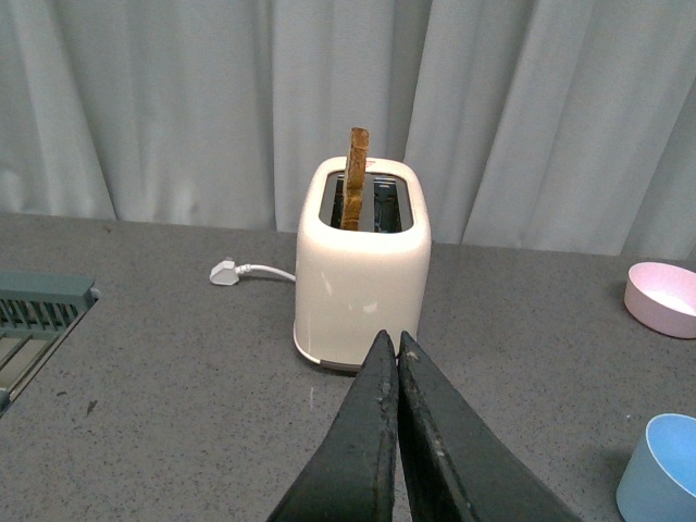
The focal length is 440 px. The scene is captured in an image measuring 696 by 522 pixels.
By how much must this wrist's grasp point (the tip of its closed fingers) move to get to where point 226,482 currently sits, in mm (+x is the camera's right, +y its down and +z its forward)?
(-111, 162, 260)

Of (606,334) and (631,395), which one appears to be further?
(606,334)

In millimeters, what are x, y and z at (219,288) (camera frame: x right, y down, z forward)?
(-173, 29, 586)

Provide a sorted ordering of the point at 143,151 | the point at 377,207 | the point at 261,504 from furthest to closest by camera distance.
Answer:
the point at 143,151
the point at 377,207
the point at 261,504

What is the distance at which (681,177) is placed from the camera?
2.120 feet

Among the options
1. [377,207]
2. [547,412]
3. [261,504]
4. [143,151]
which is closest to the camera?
[261,504]

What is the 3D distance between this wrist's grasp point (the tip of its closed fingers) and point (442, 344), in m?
0.43

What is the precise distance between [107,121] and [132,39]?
0.13 meters

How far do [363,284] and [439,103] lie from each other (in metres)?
0.33

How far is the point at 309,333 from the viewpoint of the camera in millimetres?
445

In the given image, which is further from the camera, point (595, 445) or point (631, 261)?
point (631, 261)

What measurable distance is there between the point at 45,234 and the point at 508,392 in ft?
2.34

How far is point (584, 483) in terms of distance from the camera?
380mm

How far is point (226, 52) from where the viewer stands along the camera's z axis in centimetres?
58.1

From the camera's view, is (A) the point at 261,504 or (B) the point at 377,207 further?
(B) the point at 377,207

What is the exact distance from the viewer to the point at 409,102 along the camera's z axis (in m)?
0.62

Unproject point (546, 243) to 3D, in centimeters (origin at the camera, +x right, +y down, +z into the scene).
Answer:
(32.7, -4.0, 71.0)

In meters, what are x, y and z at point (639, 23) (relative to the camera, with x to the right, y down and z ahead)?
(0.359, -0.299, 0.528)

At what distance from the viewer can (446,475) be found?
0.06 m

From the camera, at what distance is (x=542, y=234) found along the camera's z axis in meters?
0.70

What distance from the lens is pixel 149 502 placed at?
1.128 feet

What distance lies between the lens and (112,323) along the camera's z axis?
0.52m

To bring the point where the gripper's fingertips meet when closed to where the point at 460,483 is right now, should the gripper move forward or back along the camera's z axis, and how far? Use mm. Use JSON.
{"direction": "back", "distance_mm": 42}

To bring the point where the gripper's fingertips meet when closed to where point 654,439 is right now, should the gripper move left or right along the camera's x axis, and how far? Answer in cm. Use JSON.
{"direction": "right", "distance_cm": 23.8}

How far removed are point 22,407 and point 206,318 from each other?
197 millimetres

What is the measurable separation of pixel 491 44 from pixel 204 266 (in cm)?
49.5

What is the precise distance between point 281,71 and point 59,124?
1.125 feet
